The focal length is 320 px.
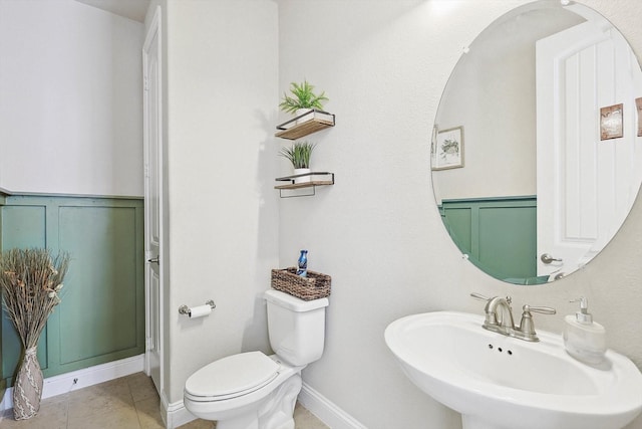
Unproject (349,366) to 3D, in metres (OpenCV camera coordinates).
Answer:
(0.15, 0.79, 1.65)

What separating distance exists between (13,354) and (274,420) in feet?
5.55

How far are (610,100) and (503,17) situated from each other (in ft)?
1.47

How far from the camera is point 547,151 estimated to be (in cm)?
98

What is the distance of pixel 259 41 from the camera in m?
2.09

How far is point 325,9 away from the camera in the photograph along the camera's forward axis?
1.79 metres

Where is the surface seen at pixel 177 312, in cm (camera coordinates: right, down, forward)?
(-79, 54, 174)

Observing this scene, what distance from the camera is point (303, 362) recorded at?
1.69 m

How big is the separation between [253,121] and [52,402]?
85.6 inches

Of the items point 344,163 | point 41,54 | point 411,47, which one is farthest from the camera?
point 41,54

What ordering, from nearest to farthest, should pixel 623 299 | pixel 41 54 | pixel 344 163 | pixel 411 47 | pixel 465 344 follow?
pixel 623 299, pixel 465 344, pixel 411 47, pixel 344 163, pixel 41 54

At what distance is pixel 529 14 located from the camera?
1.01 m

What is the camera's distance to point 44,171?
2.06 m

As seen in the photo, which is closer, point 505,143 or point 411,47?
point 505,143

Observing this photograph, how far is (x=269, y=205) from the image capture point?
2.13 meters

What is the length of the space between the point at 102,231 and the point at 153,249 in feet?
1.45

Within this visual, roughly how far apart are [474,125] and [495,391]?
865 mm

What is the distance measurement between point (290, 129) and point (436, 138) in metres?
0.89

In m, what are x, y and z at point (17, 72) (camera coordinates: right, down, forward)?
(-1.91, -0.89, 1.98)

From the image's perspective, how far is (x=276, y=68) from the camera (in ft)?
7.11

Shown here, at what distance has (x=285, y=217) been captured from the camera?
2.12 metres

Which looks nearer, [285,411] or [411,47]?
[411,47]

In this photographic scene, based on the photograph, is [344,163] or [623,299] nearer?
[623,299]
